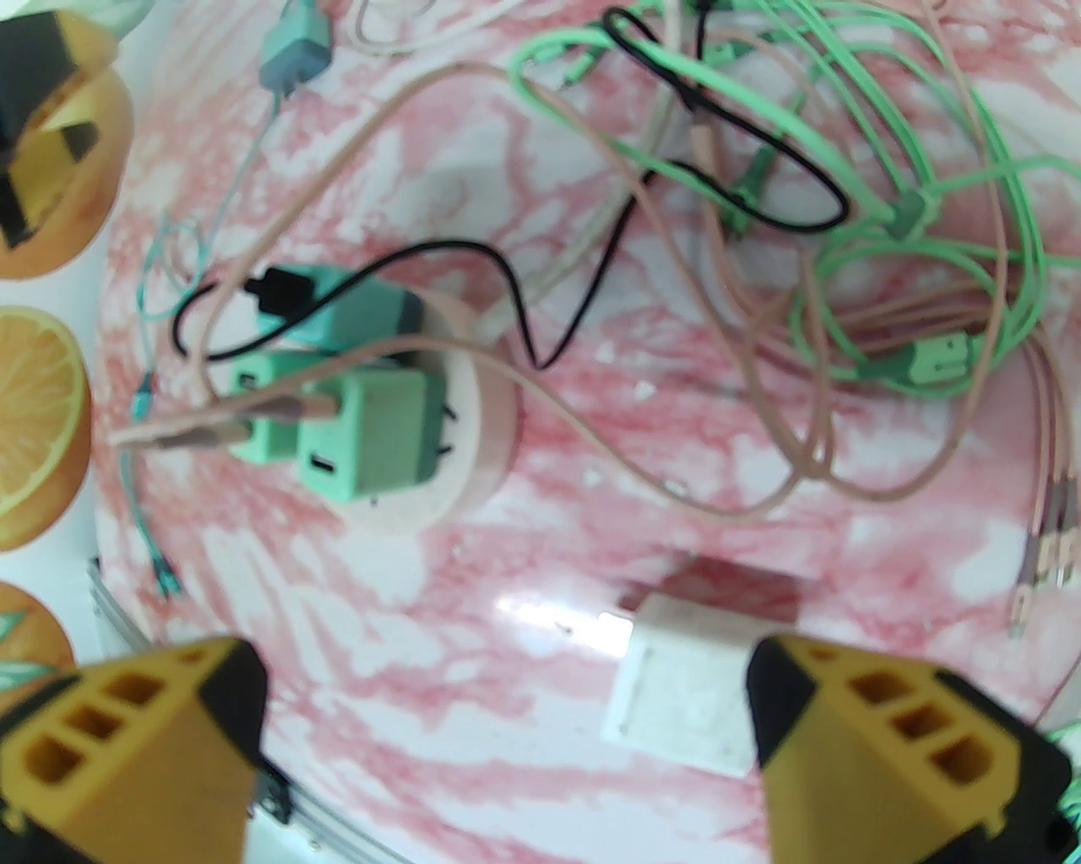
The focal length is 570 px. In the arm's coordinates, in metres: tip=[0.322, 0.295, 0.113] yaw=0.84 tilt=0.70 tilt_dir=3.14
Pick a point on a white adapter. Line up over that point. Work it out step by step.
White adapter: pixel (677, 706)
Spot straight below the gripper: (673, 553)
Gap right in the picture: about 0.012 m
Gap up in the picture: about -0.046 m
Picture right, in the arm's axes = (cos(yaw), sin(yaw)) = (cos(0.84), sin(0.84)) = (0.667, 0.745)
Picture up, in the arm's axes = (-sin(yaw), cos(yaw)) = (-0.745, 0.667)
Move = gap right * picture right + gap up * picture up = 0.012 * (0.667, 0.745) + (-0.046) * (-0.745, 0.667) = (0.042, -0.022) m
Target = tip + move = (0.322, 0.295) + (0.042, -0.022) = (0.364, 0.273) m
Distance to move = sqrt(0.042^2 + (-0.022)^2) = 0.047 m
Lined up before moving (within 0.02 m)? 0.047 >= 0.02, so no
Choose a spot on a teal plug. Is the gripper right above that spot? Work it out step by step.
Teal plug: pixel (381, 445)
Spot straight below the gripper: (673, 553)
Gap right in the picture: about -0.075 m
Gap up in the picture: about 0.040 m
Picture right, in the arm's axes = (cos(yaw), sin(yaw)) = (cos(0.84), sin(0.84)) = (0.667, 0.745)
Picture up, in the arm's axes = (-sin(yaw), cos(yaw)) = (-0.745, 0.667)
Move = gap right * picture right + gap up * picture up = -0.075 * (0.667, 0.745) + 0.040 * (-0.745, 0.667) = (-0.080, -0.029) m
Target = tip + move = (0.322, 0.295) + (-0.080, -0.029) = (0.242, 0.266) m
Distance to move = sqrt((-0.080)^2 + (-0.029)^2) = 0.085 m
Lined up (within 0.02 m)? 0.085 >= 0.02, so no
